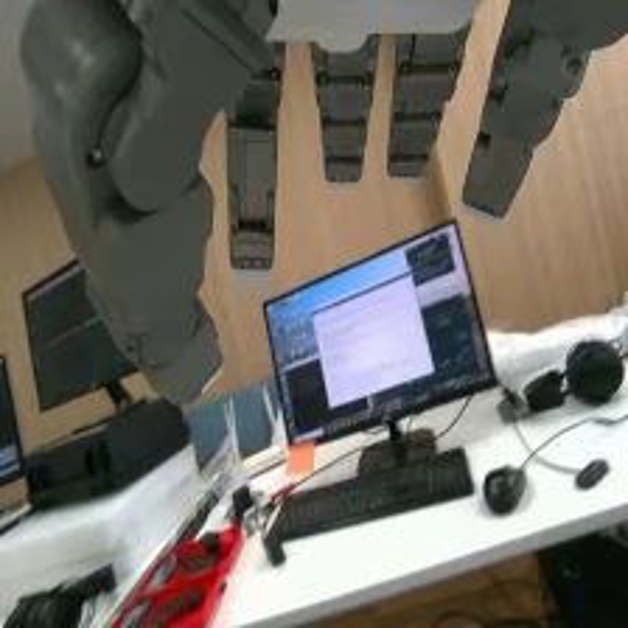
The monitor at (396,332) — how long is it? I need it in mm. Tell me briefly.
About 524 mm.
distance from the keyboard at (438,478) to the monitor at (396,332)? I need it in mm. Tell me briefly.
Straight line: 286 mm.
Hey, which is nearer the camera, the monitor at (396,332) or the keyboard at (438,478)? Tell me briefly.
The keyboard is nearer the lens.
